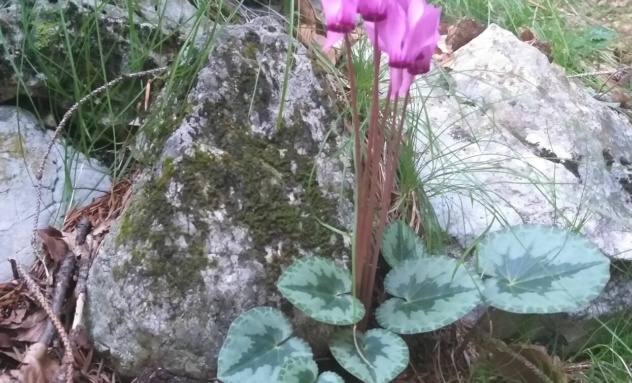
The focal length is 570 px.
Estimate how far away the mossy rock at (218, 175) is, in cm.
28.4
